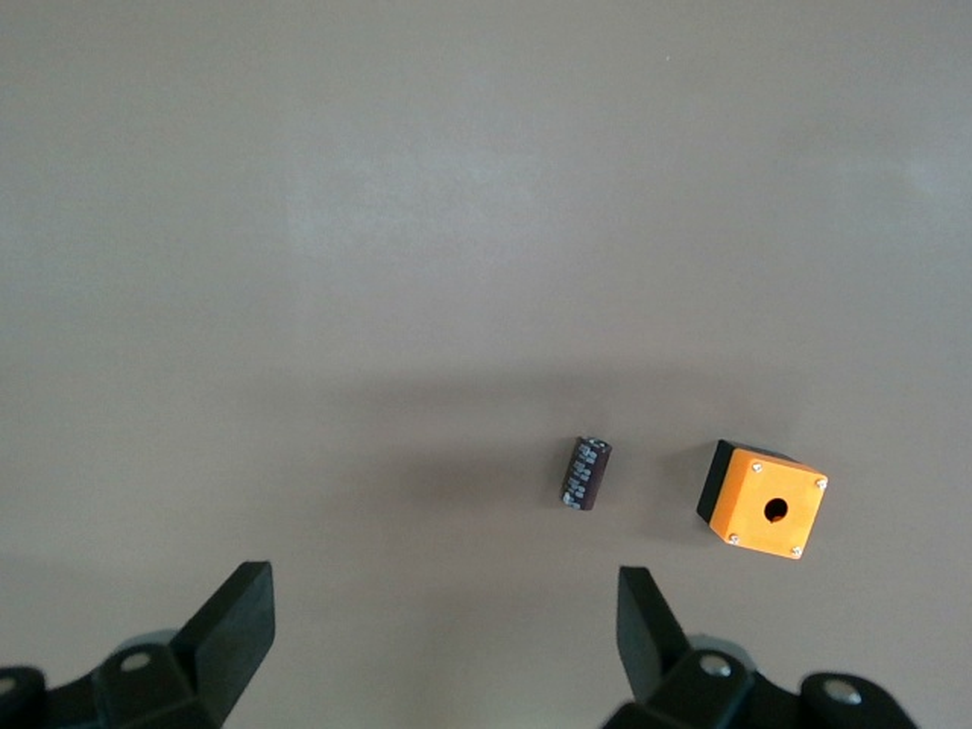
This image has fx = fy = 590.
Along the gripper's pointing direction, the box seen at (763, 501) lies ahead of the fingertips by 33 centimetres.
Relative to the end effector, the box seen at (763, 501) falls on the right.
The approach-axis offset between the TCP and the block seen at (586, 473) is 36 centimetres.
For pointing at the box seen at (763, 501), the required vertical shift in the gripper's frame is down.
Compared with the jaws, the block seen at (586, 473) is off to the right.
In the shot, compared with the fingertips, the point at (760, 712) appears lower.
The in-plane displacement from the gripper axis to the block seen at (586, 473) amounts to 10 centimetres right and 8 centimetres down.
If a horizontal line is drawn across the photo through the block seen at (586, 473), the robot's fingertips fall below it.
